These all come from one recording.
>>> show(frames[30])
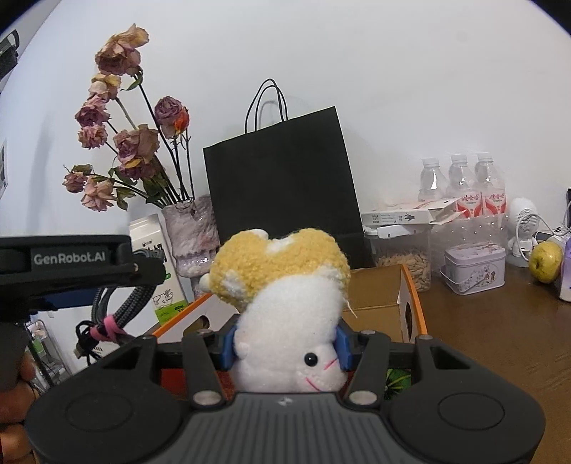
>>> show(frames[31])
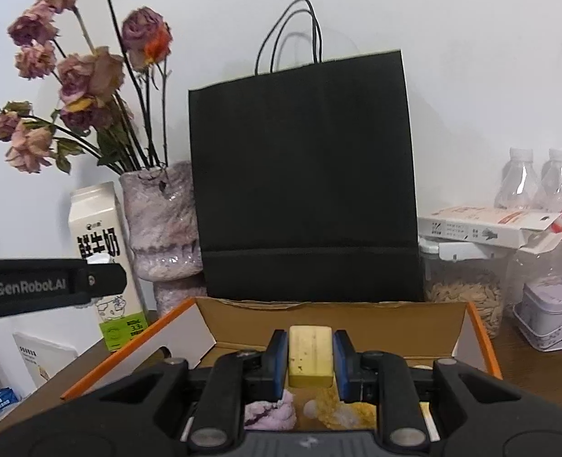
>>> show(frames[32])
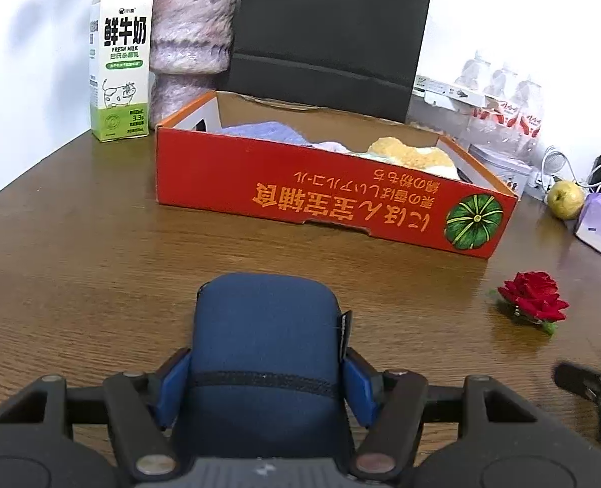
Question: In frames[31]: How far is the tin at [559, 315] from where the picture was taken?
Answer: 26.6 cm.

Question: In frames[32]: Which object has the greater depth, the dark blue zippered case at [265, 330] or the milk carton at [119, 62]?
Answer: The milk carton.

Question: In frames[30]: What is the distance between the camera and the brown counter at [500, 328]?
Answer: 25.1 cm.

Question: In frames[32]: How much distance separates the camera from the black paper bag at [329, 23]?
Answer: 44.6 cm.

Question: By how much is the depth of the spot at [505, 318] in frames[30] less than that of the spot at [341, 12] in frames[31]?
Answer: 13.2 cm.

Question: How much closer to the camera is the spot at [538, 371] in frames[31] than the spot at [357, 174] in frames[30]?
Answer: 23.8 cm.

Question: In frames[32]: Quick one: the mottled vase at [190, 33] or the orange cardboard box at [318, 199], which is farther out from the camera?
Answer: The mottled vase.

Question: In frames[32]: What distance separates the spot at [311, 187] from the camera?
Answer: 30.7 cm.

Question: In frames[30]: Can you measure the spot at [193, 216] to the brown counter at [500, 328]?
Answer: 52.8 cm.

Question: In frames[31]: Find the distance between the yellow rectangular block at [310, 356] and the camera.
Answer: 11.1 cm.

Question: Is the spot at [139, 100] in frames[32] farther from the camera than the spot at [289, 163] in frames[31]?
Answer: Yes.

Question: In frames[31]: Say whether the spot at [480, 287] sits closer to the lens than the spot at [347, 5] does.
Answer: Yes.

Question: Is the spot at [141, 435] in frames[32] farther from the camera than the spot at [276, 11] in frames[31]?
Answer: No.

